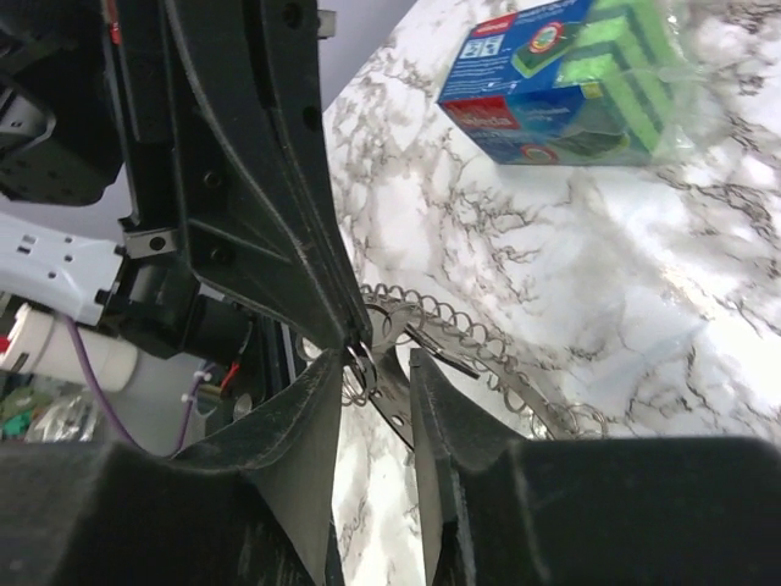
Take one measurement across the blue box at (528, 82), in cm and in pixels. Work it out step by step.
Actual span ≈ 12.4 cm
Edge pixels: (446, 82), (662, 82)
Span in the image = 662 − 446 = 216 px
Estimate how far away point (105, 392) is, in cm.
75.9
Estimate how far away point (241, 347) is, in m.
0.493
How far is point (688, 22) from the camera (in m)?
0.287
